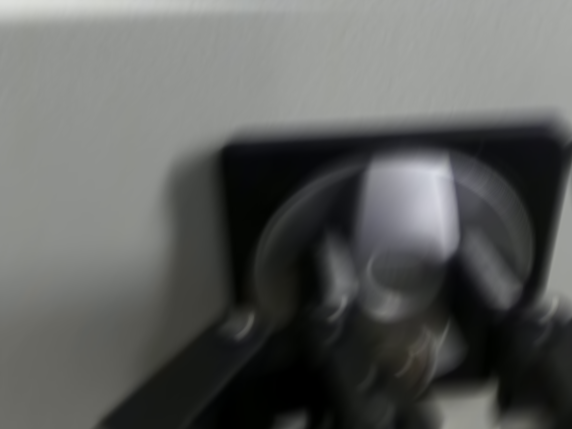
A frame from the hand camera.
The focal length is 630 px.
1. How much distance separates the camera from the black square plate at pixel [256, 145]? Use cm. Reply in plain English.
About 16.2 cm from the camera.
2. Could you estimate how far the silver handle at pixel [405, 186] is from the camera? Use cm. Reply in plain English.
Roughly 16.0 cm from the viewpoint.
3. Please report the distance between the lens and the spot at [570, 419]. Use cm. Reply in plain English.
I'd say 9.0 cm.
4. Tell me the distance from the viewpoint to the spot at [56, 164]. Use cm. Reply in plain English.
Close to 16.7 cm.
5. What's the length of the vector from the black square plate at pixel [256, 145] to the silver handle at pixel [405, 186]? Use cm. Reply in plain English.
Best guess: 3.9 cm.
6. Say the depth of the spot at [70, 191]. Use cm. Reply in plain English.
17.1 cm from the camera.
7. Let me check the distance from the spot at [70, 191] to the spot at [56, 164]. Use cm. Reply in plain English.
Close to 0.8 cm.
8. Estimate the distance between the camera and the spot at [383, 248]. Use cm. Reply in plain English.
Around 16.0 cm.
